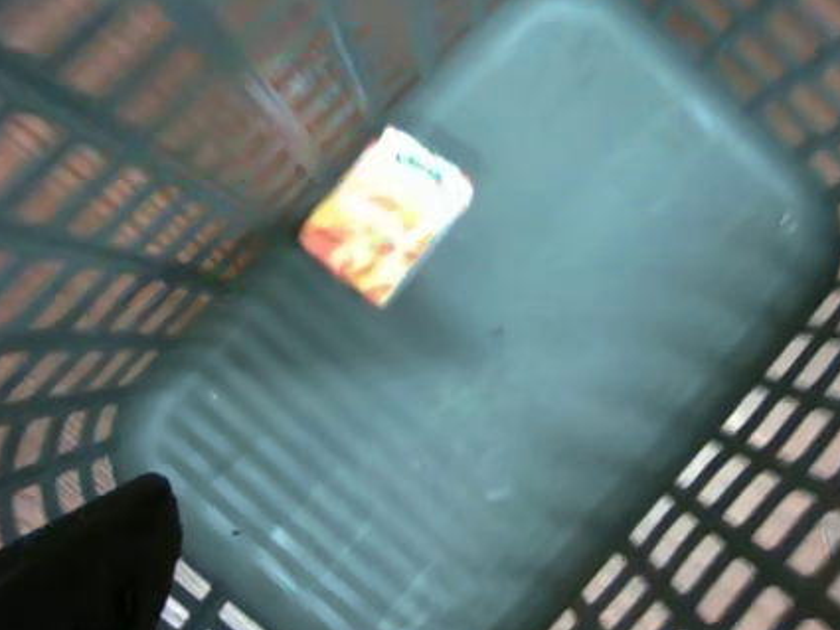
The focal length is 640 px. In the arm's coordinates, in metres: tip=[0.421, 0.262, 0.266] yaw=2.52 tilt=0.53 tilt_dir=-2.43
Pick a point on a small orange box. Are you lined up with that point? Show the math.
Small orange box: pixel (384, 214)
Spot straight below the gripper: (435, 376)
Offset right in the image ≈ -0.027 m
Offset up in the image ≈ 0.080 m
Image right, in the arm's axes = (cos(yaw), sin(yaw)) = (cos(2.52), sin(2.52)) = (-0.813, 0.582)
Image up, in the arm's axes = (-sin(yaw), cos(yaw)) = (-0.582, -0.813)
Move = offset right × image right + offset up × image up = -0.027 × (-0.813, 0.582) + 0.080 × (-0.582, -0.813) = (-0.025, -0.081) m
Target = tip + move = (0.421, 0.262) + (-0.025, -0.081) = (0.396, 0.181) m
Length of the move = √((-0.025)² + (-0.081)²) = 0.085 m
Lined up (within 0.02 m)? 0.085 ≥ 0.02, so no
